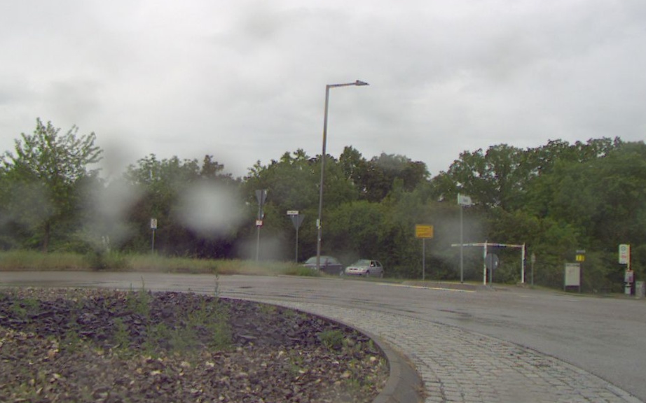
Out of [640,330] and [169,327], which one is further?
[640,330]

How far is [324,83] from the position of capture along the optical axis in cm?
3113

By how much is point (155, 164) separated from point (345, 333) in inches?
2643

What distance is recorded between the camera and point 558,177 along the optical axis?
73.3 metres

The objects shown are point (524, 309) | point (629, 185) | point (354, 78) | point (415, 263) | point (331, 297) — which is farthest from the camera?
point (629, 185)

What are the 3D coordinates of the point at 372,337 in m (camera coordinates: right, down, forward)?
(0.55, 1.55, 8.34)

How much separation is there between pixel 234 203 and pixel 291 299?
4819 centimetres

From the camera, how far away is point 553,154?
260ft

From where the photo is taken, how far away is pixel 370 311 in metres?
12.1

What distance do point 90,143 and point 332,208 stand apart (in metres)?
27.0

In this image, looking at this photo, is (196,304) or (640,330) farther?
(640,330)

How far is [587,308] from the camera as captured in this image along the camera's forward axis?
44.9 feet

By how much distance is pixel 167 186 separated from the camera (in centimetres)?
6646

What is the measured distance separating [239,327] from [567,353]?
390 centimetres

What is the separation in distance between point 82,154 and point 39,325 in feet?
98.0

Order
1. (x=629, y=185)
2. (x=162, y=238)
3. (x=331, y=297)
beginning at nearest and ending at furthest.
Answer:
(x=331, y=297) → (x=162, y=238) → (x=629, y=185)

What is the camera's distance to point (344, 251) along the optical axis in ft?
194

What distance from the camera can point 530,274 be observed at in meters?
53.1

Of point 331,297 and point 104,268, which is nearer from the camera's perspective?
point 331,297

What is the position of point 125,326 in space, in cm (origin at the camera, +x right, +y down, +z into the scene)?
(-222, 135, 749)

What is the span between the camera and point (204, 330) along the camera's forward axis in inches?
304

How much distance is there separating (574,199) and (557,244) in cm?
1834

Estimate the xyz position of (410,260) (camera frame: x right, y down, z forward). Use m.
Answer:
(6.68, 4.53, 56.07)
